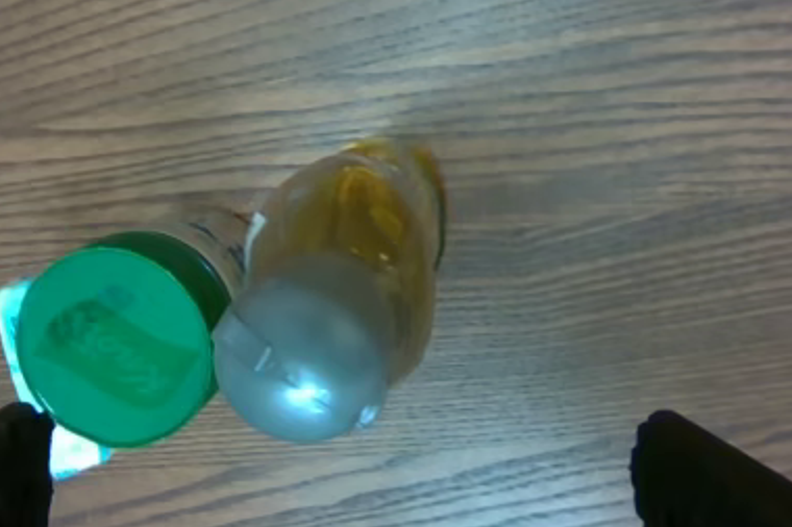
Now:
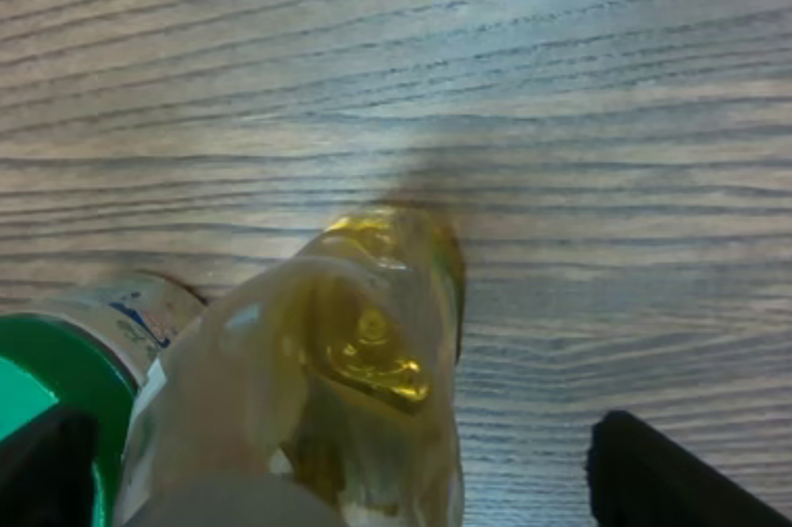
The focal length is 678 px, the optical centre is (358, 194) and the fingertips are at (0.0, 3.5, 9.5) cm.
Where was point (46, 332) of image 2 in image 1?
[155, 238]
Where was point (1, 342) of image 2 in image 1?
[128, 244]
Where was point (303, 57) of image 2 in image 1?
[309, 32]
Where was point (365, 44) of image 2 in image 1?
[356, 18]
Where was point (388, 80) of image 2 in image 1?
[376, 44]
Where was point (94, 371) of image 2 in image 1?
[192, 263]
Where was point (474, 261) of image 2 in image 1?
[450, 175]
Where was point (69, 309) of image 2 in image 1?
[163, 227]
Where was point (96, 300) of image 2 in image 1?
[179, 222]
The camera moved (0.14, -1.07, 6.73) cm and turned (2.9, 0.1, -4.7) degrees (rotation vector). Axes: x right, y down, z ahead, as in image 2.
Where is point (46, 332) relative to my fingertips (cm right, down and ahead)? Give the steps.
Same point in image 1: (155, 238)
Lens distortion: small
With the camera's turn undone = (155, 238) rotated by (-2.9, -0.1, 4.7) degrees = (149, 256)
Shift in x = 149 - 46 = 103 px
Pixels from centre = 149 - 358 = -209 px
Depth = (focal length · move right - pixels from centre · move ahead) / shift = (678 · 0.14 - (-209) · 6.73) / 103 = (94.92 - (-1406.57)) / 103 = 1501.49 / 103 = 14.6 cm
Right of the camera = (x - centre x) · depth / focal length = (46 - 358) · 14.6 / 678 = -6.7 cm
Down from the camera = (y - centre y) · depth / focal length = (332 - 194) · 14.6 / 678 = 3.0 cm
Offset = (right, down, depth) - fingertips = (-6.7, 3.0, 14.6) - (0.0, 3.5, 9.5) = (-6.7, -0.5, 5.1) cm
Between the fingers? no
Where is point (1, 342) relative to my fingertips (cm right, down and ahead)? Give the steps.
Same point in image 1: (128, 244)
Lens distortion: small
With the camera's turn undone = (128, 244) rotated by (-2.9, -0.1, 4.7) degrees = (121, 259)
Shift in x = 121 - 1 = 120 px
Pixels from centre = 121 - 358 = -237 px
Depth = (focal length · move right - pixels from centre · move ahead) / shift = (678 · 0.14 - (-237) · 6.73) / 120 = (94.92 - (-1595.01)) / 120 = 1689.93 / 120 = 14.1 cm
Right of the camera = (x - centre x) · depth / focal length = (1 - 358) · 14.1 / 678 = -7.4 cm
Down from the camera = (y - centre y) · depth / focal length = (342 - 194) · 14.1 / 678 = 3.1 cm
Offset = (right, down, depth) - fingertips = (-7.4, 3.1, 14.1) - (0.0, 3.5, 9.5) = (-7.4, -0.4, 4.6) cm
Between the fingers? no
